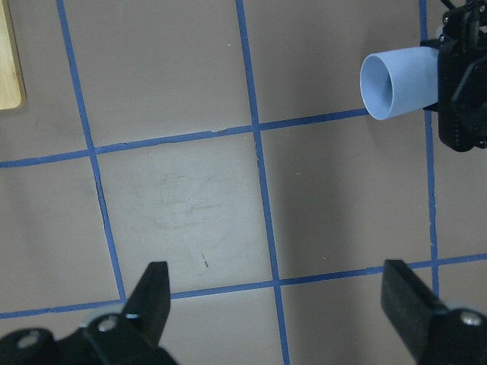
how far to strafe and how far to raise or lower to aim at the cup @ column 396, row 83
(Unit: centimetres) Leave out the unit. Count right and down as positive.

15, -10

Tell me whether the jaws would still fall short of the cup @ column 396, row 83 once pushed 70 centimetres along their axis.

No.

